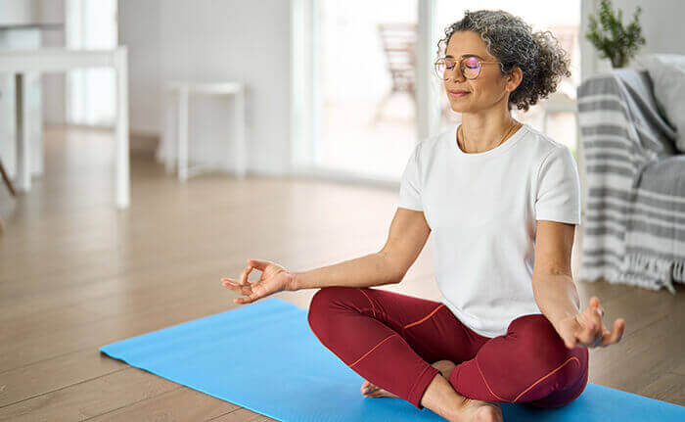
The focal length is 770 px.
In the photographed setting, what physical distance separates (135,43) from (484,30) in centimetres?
530

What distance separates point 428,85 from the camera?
438 cm

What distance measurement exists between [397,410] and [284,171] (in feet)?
12.2

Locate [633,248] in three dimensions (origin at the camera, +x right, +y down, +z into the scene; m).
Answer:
(0.97, 0.12, 2.57)

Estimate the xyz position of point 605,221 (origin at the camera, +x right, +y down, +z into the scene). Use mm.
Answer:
(906, 37, 2668)

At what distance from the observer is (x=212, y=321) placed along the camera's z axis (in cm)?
217

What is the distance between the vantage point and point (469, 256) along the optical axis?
1448 millimetres

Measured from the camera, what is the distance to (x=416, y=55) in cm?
444

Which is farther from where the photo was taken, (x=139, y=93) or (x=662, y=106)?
(x=139, y=93)

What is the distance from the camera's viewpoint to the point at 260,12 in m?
5.12

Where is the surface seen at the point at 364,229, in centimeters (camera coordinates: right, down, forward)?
(10, 9, 355)

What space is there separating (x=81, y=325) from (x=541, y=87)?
4.60ft

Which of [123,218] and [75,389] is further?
[123,218]

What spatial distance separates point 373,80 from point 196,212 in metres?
1.50

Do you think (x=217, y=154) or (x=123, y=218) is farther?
(x=217, y=154)

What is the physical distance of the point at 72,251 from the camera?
9.96 feet

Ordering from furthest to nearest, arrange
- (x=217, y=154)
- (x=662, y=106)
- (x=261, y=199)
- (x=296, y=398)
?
(x=217, y=154) > (x=261, y=199) > (x=662, y=106) > (x=296, y=398)

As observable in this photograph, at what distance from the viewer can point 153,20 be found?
5.98 meters

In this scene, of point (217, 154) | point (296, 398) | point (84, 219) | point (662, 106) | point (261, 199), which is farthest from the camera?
point (217, 154)

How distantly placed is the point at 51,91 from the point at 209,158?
3.72 metres

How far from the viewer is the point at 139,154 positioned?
20.8ft

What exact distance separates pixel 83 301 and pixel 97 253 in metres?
0.66

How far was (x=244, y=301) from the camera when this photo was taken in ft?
4.84
